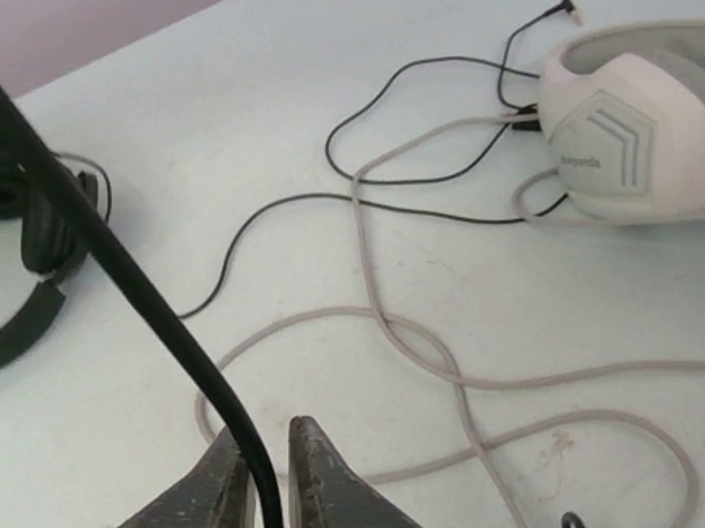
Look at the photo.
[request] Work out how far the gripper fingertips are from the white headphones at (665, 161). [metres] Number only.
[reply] 0.313
